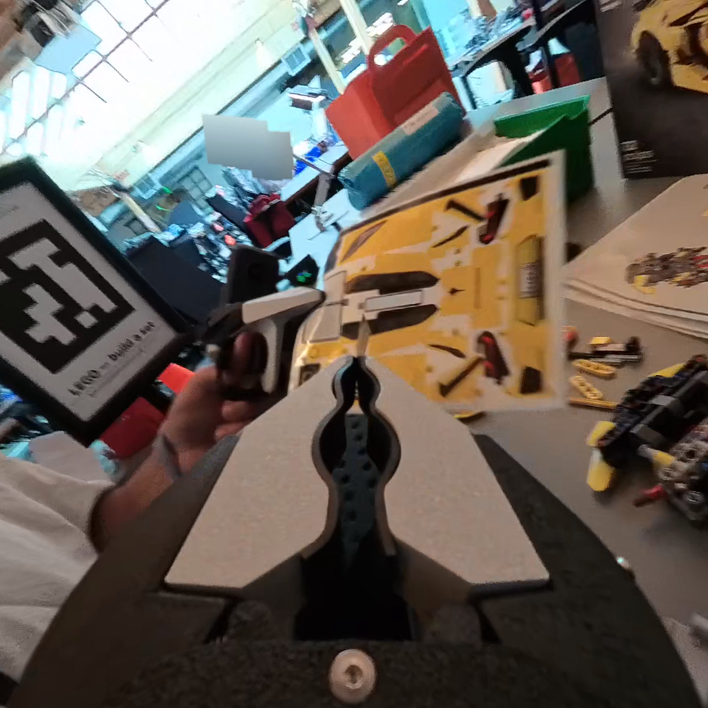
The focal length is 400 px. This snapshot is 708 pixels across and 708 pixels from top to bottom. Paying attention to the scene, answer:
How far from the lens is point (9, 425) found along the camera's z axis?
270.8cm

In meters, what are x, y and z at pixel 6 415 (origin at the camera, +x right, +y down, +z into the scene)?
(-2.513, 0.467, 2.905)

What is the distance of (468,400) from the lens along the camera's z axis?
0.524 ft

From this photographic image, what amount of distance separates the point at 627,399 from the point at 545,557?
0.748ft

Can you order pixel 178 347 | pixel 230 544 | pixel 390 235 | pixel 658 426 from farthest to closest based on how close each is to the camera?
pixel 178 347
pixel 658 426
pixel 390 235
pixel 230 544

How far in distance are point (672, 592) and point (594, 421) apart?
0.394 ft

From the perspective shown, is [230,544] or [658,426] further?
[658,426]

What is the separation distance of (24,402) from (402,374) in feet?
1.738

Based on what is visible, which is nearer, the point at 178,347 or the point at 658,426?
the point at 658,426

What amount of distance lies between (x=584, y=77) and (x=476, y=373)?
65.32 inches

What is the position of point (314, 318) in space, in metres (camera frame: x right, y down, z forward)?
(-0.022, -0.018, 0.231)

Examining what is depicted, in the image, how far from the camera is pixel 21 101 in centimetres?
474.7

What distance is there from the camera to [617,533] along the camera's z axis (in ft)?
0.699

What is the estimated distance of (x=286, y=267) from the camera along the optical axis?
1019mm

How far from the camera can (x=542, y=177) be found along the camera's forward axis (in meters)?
0.172

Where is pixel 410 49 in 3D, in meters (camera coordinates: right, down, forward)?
(0.166, -0.863, 1.267)

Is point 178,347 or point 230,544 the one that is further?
point 178,347

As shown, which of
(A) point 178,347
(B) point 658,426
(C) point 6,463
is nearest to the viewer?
(B) point 658,426

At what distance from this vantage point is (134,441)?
2.996 m

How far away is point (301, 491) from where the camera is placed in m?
0.078

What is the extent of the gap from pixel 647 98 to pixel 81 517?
2.261 ft

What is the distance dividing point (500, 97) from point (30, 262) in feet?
14.990

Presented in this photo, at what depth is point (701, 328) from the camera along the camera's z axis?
0.282 metres
